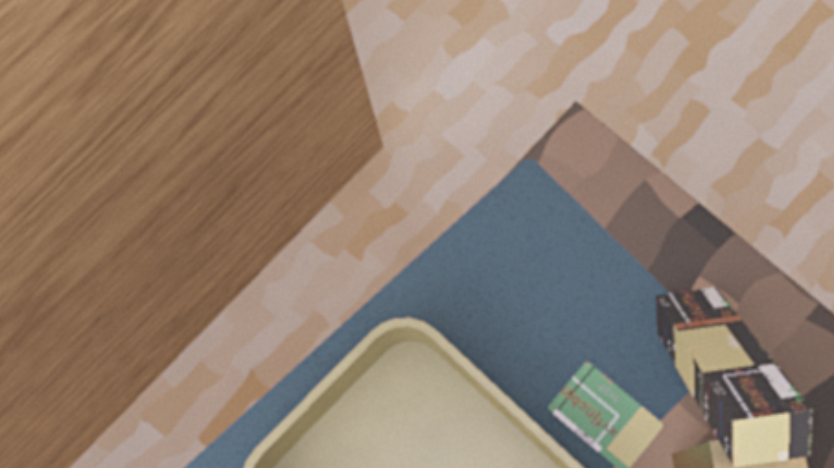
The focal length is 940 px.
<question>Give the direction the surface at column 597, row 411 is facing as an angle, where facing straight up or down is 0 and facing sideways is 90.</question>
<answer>0°</answer>
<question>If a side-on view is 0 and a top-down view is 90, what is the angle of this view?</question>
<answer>73°</answer>
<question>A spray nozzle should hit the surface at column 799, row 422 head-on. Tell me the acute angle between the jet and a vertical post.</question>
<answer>36°</answer>
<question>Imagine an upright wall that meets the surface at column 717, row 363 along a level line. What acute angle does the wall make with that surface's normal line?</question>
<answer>54°</answer>
